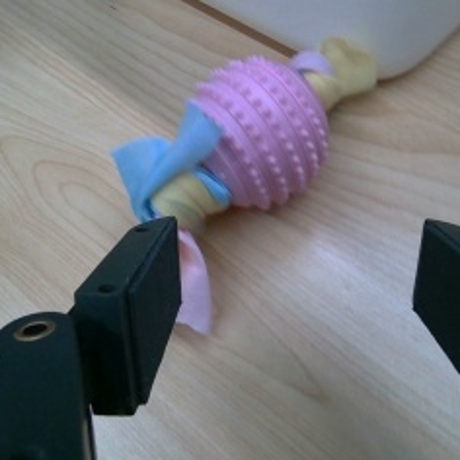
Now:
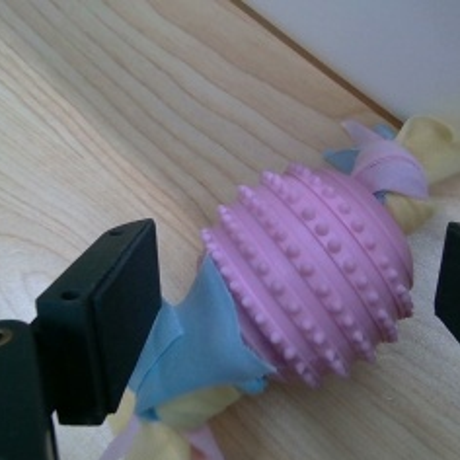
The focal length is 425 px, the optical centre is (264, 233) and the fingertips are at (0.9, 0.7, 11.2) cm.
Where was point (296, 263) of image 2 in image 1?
[257, 105]
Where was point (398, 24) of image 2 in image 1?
out of view
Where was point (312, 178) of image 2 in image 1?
[265, 63]
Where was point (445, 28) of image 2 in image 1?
out of view
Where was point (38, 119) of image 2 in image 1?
[75, 93]
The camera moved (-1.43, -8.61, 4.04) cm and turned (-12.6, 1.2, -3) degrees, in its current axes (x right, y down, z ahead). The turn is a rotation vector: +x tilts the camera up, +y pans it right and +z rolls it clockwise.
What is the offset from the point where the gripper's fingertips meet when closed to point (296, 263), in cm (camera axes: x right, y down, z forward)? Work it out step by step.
Same point in image 1: (257, 105)
Lens distortion: small
Without the rotation = (257, 105) rotated by (12.6, -1.2, 3) degrees = (257, -7)
Parallax in y = -7 - 263 = -270 px
Pixels from centre = -7 - 233 = -240 px
Depth = (focal length * move down - pixels from centre * move ahead) / parallax = (425 * (-8.61) - (-240) * 4.04) / (-270) = (-3659.25 - (-969.6)) / (-270) = -2689.65 / (-270) = 10.0 cm
Right of the camera = (x - centre x) * depth / focal length = (296 - 264) * 10.0 / 425 = 0.8 cm
Down from the camera = (y - centre y) * depth / focal length = (263 - 233) * 10.0 / 425 = 0.7 cm
From the fingertips = (right, down, depth) - fingertips = (0.8, 0.7, 10.0) - (0.9, 0.7, 11.2) = (-0.1, 0.0, -1.2) cm
If I closed now, would that point be between the fingertips? yes
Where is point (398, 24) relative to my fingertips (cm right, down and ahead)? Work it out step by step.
Same point in image 1: out of view, so can't triangulate
Estimated depth: about 11.2 cm
Right of the camera = (x - centre x) * depth / focal length = (398 - 264) * 11.2 / 425 = 3.5 cm
Down from the camera = (y - centre y) * depth / focal length = (24 - 233) * 11.2 / 425 = -5.5 cm
From the fingertips = (right, down, depth) - fingertips = (3.5, -5.5, 11.2) - (0.9, 0.7, 11.2) = (2.6, -6.2, 0.0) cm
If I closed now, would that point be between the fingertips? no
